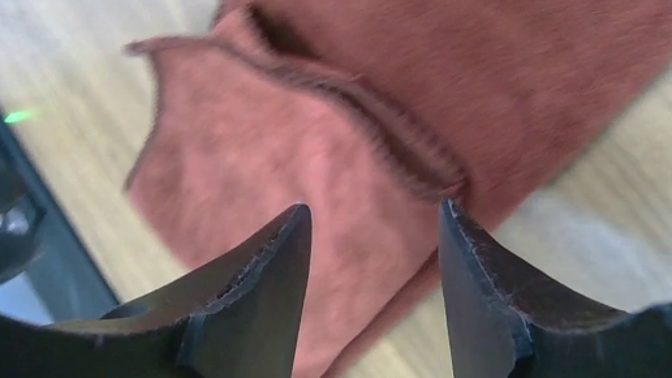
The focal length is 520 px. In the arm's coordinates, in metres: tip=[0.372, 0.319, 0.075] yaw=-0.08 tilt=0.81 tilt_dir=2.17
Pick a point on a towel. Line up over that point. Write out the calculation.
Towel: at (364, 124)
Spot straight below the gripper: (414, 191)
Gap right in the image ≈ -0.022 m
Gap up in the image ≈ 0.019 m
Image right, in the arm's axes = (cos(yaw), sin(yaw)) = (cos(-0.08), sin(-0.08)) = (0.997, -0.080)
Image up, in the arm's axes = (-sin(yaw), cos(yaw)) = (0.080, 0.997)
Move = gap right × image right + gap up × image up = -0.022 × (0.997, -0.080) + 0.019 × (0.080, 0.997) = (-0.020, 0.021) m
New position = tip + move = (0.372, 0.319) + (-0.020, 0.021) = (0.352, 0.340) m
Length of the move = √((-0.020)² + 0.021²) = 0.029 m
Lined up already (within 0.02 m)? 0.029 ≥ 0.02, so no
